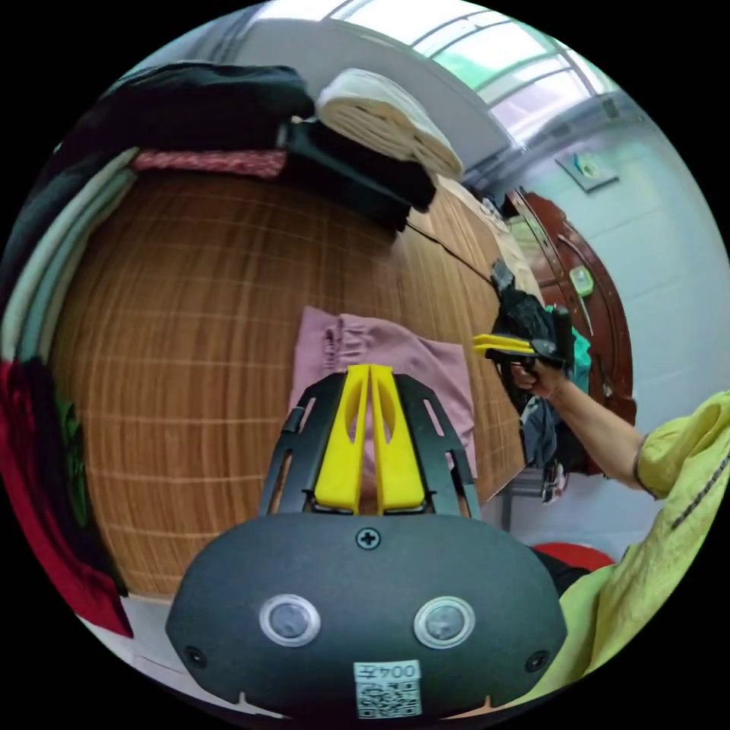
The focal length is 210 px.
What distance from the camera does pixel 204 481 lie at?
0.727 feet

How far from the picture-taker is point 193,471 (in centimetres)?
21.7

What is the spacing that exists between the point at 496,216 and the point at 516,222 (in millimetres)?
235

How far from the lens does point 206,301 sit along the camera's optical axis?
27.2cm

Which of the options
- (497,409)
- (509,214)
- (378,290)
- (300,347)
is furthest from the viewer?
(509,214)

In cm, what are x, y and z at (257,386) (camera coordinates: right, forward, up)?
(-16.4, 29.6, -2.1)

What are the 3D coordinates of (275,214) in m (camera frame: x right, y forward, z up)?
(-0.199, 0.367, 0.342)

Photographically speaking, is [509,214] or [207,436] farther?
[509,214]

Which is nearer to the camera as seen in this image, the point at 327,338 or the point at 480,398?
the point at 327,338

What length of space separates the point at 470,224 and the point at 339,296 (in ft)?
3.956

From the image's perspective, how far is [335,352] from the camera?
0.355 meters

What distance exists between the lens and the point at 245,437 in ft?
0.888

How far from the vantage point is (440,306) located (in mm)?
602

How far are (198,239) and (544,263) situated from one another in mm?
2295

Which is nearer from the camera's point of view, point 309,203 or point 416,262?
point 309,203

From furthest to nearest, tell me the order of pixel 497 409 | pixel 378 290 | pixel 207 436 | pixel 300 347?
pixel 497 409, pixel 378 290, pixel 300 347, pixel 207 436

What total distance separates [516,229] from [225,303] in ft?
8.203

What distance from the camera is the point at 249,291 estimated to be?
0.315m

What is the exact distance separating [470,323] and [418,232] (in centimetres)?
37.1

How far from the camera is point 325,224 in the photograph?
0.434 metres

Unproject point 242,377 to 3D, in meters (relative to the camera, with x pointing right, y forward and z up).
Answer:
(-0.185, 0.286, -0.007)

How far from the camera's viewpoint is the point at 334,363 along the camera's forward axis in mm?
350

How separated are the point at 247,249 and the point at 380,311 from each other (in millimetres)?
303
